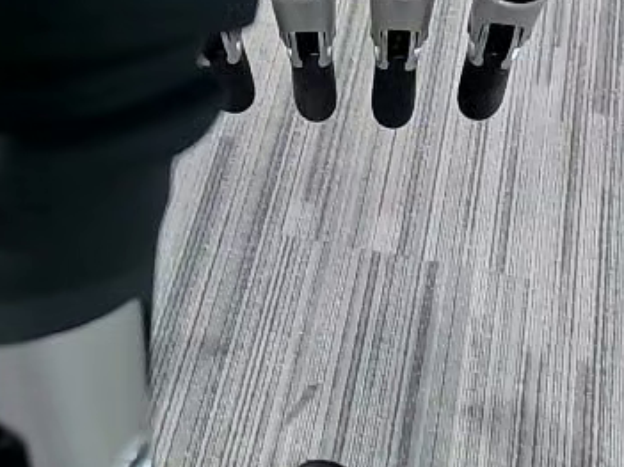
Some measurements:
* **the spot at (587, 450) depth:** 543 millimetres
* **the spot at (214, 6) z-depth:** 65 millimetres
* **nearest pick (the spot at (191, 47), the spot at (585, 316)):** the spot at (191, 47)
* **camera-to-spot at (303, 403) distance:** 585 millimetres
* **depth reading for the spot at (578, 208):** 621 millimetres
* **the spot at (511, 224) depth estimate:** 623 millimetres
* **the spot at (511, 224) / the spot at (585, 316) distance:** 129 millimetres
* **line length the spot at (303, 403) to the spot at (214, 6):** 559 millimetres
